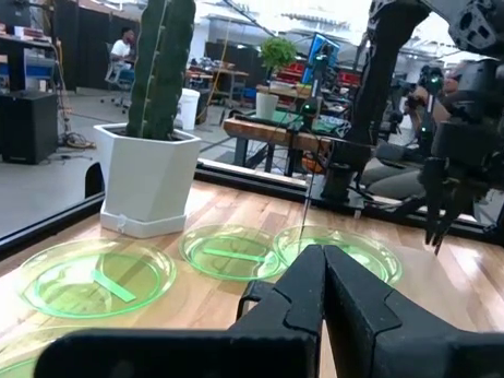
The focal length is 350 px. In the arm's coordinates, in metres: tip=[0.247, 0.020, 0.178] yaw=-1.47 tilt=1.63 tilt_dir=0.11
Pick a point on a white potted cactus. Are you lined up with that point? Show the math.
White potted cactus: pixel (150, 164)
Where the gripper would land if lowered vertically: below the image
Error right in the image: about -0.196 m
Error up in the image: about 0.365 m
Image right, in the arm's axes = (cos(yaw), sin(yaw)) = (cos(-1.47), sin(-1.47)) = (0.101, -0.995)
Image up, in the arm's axes = (-sin(yaw), cos(yaw)) = (0.995, 0.101)
Move = error right * image right + error up * image up = -0.196 * (0.101, -0.995) + 0.365 * (0.995, 0.101) = (0.343, 0.232) m
New position = tip + move = (0.247, 0.020) + (0.343, 0.232) = (0.590, 0.252) m
Length of the move = sqrt(0.343^2 + 0.232^2) = 0.414 m
Lined up (within 0.02 m)? 0.414 >= 0.02, so no
